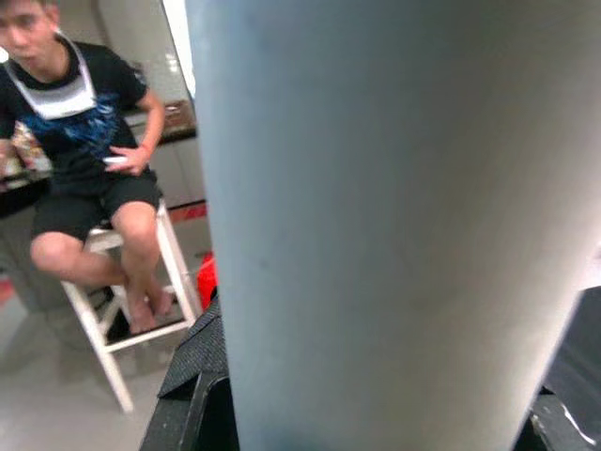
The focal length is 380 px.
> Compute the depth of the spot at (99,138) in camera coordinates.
1157 mm, roughly.
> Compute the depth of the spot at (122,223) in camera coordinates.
1166 mm, roughly.
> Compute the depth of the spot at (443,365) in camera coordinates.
49 mm, roughly.
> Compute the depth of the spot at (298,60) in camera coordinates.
36 mm, roughly.
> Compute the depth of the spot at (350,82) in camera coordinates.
36 mm, roughly.
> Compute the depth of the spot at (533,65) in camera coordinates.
35 mm, roughly.
